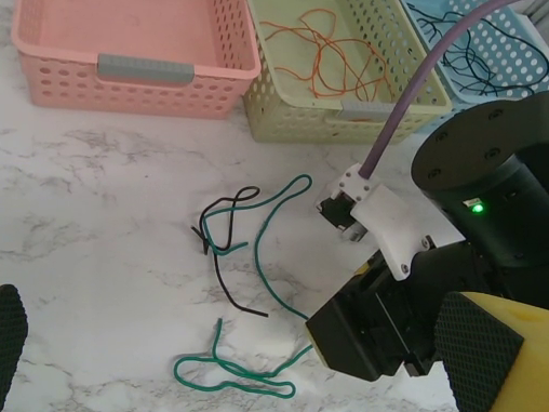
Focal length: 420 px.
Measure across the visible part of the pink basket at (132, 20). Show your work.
Real size ≈ 21.4 cm
Edge pixels: (14, 20), (250, 20)
Size in the image = 250 - 14 = 236 px
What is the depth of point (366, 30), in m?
0.564
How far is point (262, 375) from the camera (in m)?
0.331
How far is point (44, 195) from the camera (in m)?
0.355
